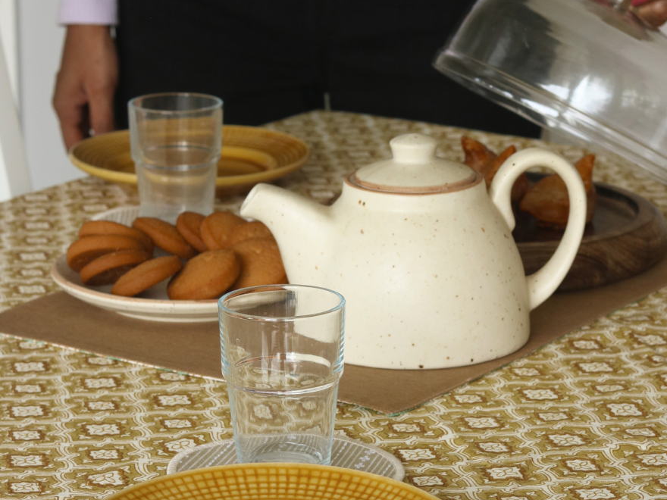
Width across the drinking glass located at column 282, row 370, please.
Looks like 6.9 cm.
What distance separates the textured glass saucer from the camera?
About 97.4 cm.
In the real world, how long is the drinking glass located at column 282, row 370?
I'd guess 10.3 cm.
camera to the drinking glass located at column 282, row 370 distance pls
The depth is 94.4 cm.
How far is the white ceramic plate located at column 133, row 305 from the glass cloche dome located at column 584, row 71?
I'd say 38.1 cm.
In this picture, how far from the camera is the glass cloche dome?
That's 123.1 cm.
